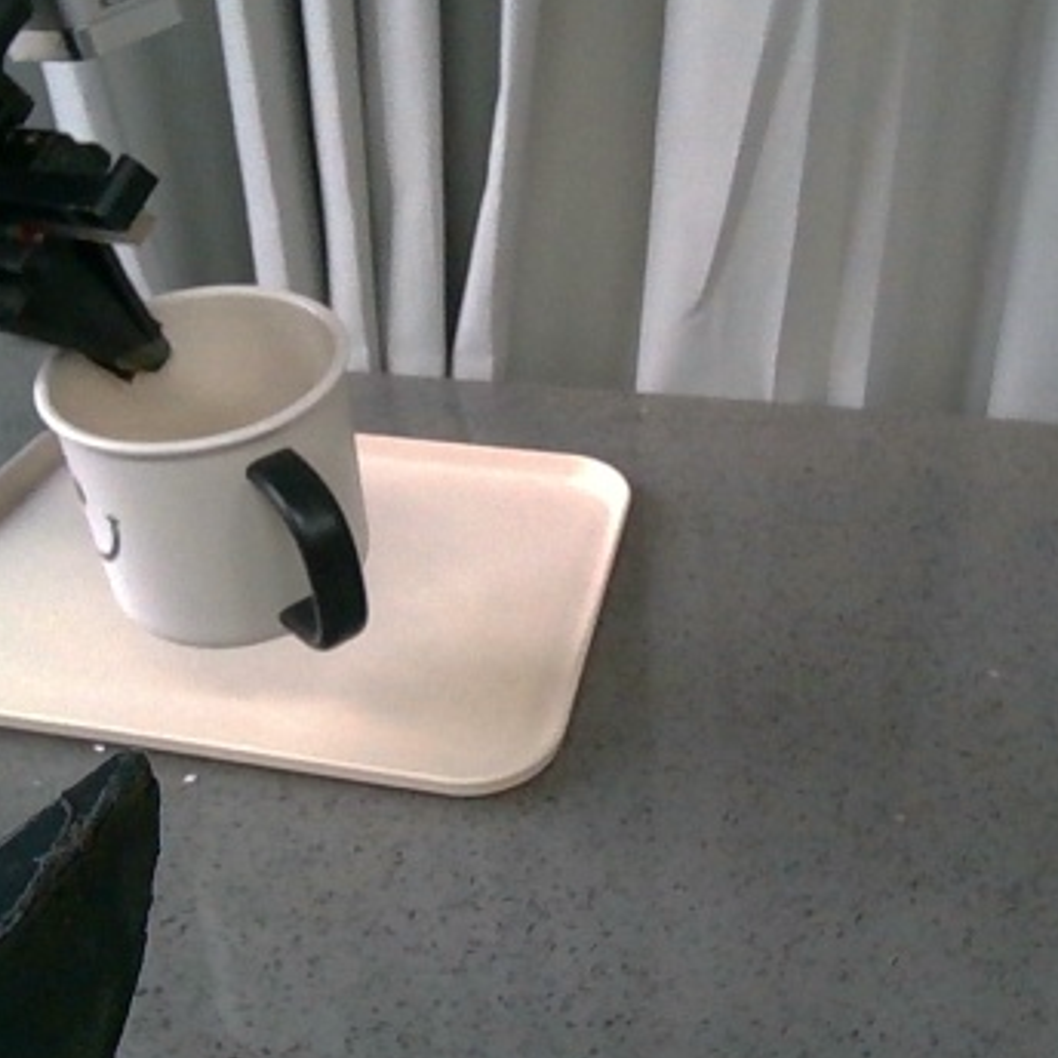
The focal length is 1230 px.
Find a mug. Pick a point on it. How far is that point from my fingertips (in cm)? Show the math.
Where the fingertips would meet: pixel (663, 794), depth ~ 10.0 cm
Mug: pixel (213, 465), depth ~ 36.9 cm
Ahead = object depth - fingertip depth = 36.9 - 10.0 = 26.9 cm
Right of the fingertips ~ -11.4 cm
Down from the fingertips ~ -3.8 cm
Straight-line distance = sqrt(ahead**2 + right**2 + down**2) = sqrt(26.9**2 + (-11.4)**2 + (-3.8)**2) = 29.5 cm
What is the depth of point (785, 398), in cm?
67.1
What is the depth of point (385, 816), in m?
0.416
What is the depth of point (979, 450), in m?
0.631
